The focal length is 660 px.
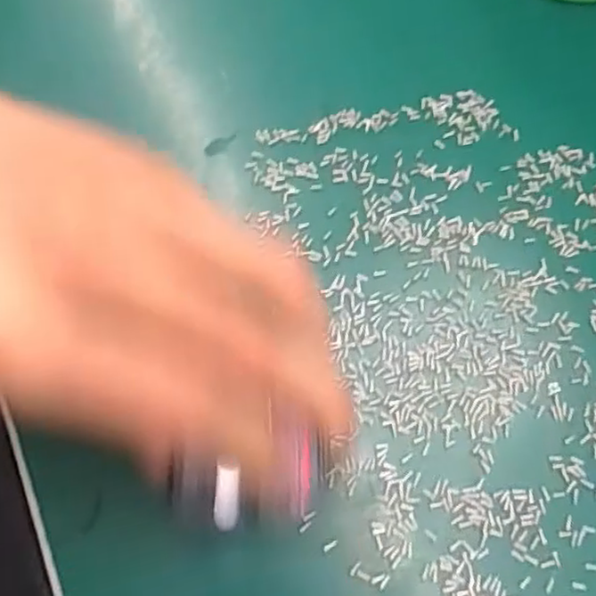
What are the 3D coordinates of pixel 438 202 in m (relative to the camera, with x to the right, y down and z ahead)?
(0.054, -0.036, 0.246)

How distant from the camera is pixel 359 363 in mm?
227

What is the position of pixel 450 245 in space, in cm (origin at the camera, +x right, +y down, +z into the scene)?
(5.6, -2.0, 24.0)

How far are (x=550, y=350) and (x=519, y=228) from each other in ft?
0.152

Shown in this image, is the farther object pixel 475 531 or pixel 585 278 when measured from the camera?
pixel 585 278

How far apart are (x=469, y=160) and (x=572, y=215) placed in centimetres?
4.4

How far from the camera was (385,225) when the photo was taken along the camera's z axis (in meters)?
0.243

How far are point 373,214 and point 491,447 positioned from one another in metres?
0.090

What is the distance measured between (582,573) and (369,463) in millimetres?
69

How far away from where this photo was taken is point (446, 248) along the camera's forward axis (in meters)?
0.239

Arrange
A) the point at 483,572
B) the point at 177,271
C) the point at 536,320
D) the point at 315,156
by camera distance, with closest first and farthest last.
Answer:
the point at 177,271
the point at 483,572
the point at 536,320
the point at 315,156

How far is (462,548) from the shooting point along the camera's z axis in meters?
0.207

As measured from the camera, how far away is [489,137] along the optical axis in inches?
10.05

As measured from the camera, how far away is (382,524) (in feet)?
0.690

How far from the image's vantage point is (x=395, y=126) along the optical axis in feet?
0.849

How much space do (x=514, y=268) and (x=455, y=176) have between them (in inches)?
1.66

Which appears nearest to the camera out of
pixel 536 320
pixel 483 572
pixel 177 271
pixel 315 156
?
pixel 177 271

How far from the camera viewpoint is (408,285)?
23.5 centimetres

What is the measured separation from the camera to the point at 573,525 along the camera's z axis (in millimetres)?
207

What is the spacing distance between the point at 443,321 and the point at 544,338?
0.035 metres

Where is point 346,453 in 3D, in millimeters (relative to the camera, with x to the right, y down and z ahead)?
(16, 48, 217)

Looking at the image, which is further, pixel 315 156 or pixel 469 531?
pixel 315 156
